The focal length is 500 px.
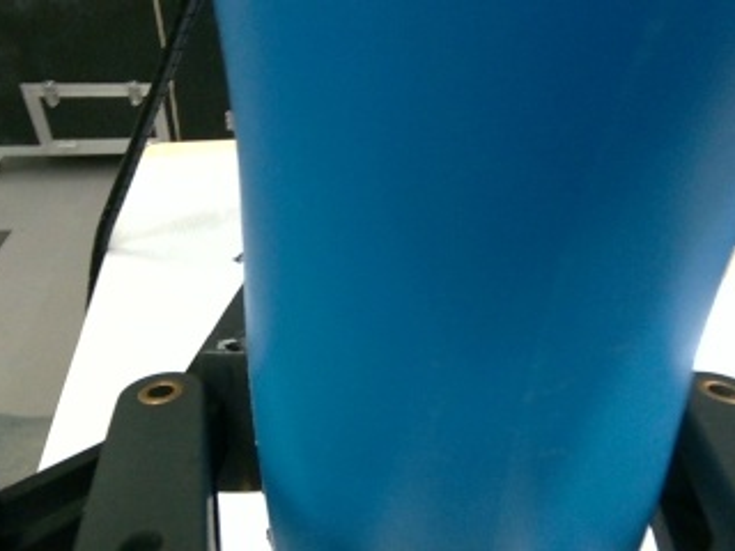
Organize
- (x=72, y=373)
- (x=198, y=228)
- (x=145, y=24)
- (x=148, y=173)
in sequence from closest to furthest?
(x=72, y=373) < (x=198, y=228) < (x=148, y=173) < (x=145, y=24)

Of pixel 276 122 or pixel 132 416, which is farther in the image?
pixel 132 416

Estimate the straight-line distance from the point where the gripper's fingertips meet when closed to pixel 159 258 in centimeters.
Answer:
34.0

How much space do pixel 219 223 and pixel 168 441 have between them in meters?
0.407

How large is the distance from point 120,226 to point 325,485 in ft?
1.441

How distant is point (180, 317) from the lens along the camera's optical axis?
348 mm

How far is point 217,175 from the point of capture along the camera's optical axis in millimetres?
526

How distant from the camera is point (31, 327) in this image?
4.343 feet

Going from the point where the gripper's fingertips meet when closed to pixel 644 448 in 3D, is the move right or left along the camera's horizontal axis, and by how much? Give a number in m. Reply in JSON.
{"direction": "right", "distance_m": 0.024}

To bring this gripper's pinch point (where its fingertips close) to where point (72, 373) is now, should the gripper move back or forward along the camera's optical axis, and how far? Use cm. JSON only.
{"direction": "forward", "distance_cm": 19.2}

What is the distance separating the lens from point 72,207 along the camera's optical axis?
182.6cm

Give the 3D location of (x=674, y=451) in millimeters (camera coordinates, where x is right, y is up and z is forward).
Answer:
(43, -25, 70)

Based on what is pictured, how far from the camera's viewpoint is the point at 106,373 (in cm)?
30.5

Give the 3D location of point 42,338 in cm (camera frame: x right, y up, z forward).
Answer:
(-85.5, -16.6, 129.6)

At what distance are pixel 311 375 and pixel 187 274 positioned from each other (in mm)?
359

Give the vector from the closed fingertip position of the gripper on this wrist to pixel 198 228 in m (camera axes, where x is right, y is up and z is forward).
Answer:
(-0.157, 0.048, 0.329)

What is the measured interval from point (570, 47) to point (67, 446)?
12.08 inches

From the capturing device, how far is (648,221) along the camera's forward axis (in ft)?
0.135

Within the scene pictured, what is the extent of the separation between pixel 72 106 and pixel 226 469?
2.228 metres

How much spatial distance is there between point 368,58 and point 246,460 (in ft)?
0.215

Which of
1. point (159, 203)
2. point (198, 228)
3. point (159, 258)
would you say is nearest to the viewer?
point (159, 258)

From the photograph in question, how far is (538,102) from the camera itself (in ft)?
0.118

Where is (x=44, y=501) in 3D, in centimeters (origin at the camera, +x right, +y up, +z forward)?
(-4.3, -3.0, 6.6)

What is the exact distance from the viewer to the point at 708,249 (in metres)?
0.046

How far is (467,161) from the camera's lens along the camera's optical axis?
38 mm

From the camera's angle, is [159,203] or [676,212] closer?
[676,212]

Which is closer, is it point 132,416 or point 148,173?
point 132,416
